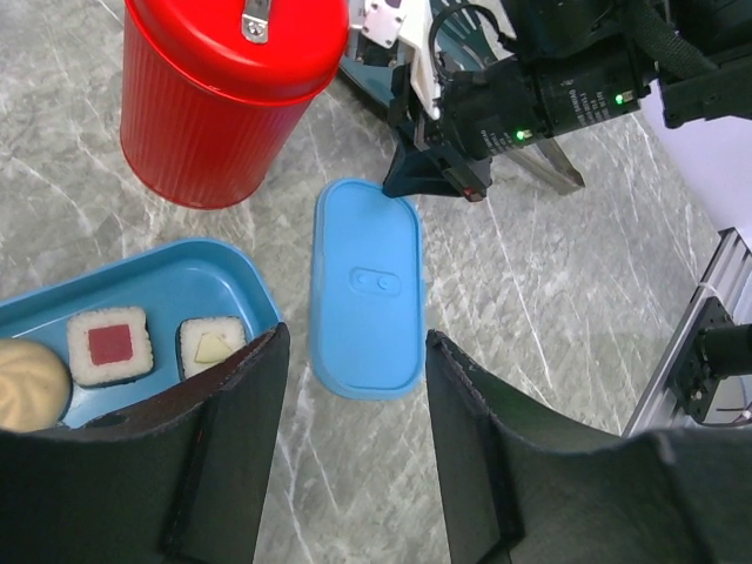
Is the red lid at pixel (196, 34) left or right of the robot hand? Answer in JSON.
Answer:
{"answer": "left"}
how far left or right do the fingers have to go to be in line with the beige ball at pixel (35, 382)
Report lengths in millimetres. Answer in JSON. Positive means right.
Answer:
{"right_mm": -169}
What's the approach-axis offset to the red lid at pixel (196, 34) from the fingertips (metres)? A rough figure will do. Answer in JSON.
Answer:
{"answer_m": 0.13}
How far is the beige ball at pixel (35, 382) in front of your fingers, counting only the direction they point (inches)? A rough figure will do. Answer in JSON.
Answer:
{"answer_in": 1}
